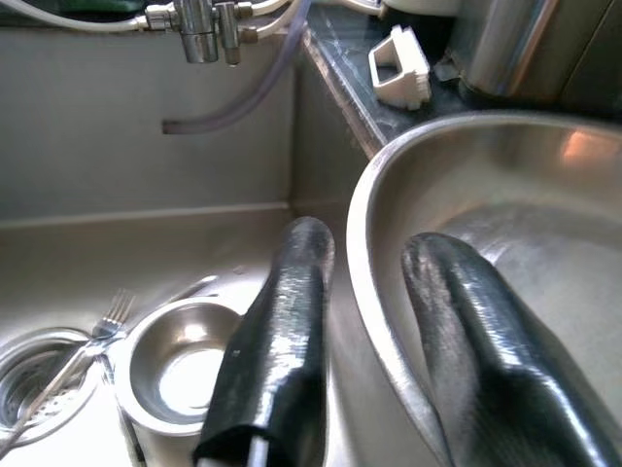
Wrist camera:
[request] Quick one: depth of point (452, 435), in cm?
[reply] 6.5 centimetres
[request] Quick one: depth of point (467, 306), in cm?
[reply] 6.7 centimetres
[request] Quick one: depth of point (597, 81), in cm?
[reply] 24.4 centimetres
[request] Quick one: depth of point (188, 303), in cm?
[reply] 37.8 centimetres
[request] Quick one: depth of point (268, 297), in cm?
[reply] 6.8 centimetres
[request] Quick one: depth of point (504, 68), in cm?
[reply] 25.0 centimetres
